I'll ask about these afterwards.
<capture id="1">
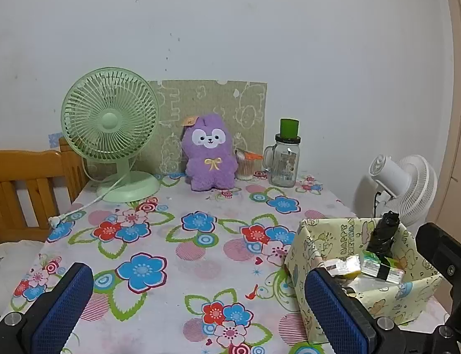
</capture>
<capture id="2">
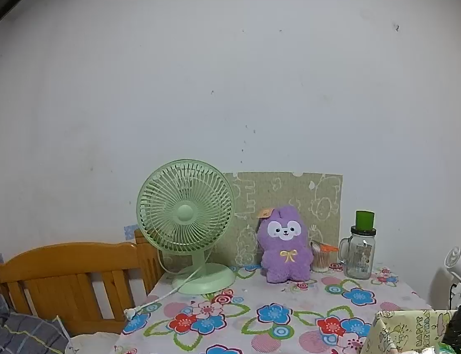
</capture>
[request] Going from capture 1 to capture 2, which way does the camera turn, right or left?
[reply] left
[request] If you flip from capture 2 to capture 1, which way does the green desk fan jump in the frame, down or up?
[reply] up
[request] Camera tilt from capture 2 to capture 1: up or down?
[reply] down
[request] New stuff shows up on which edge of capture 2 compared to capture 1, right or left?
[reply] left
